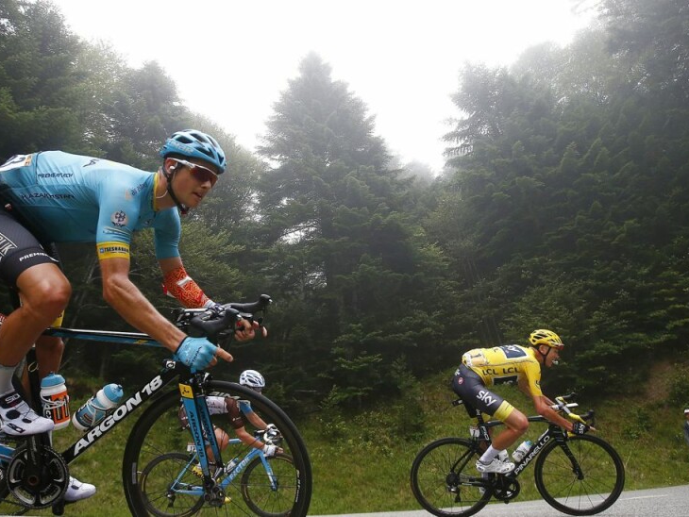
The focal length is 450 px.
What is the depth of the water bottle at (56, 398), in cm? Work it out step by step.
Edge pixels: (50, 374), (59, 429)
Actual size: about 31.1 cm
Apparent size = sqrt((59 - 50)^2 + (429 - 374)^2) = 56 px
Depth = focal length * actual size / apparent size = 450 * 31.1 / 56 = 249.9 cm
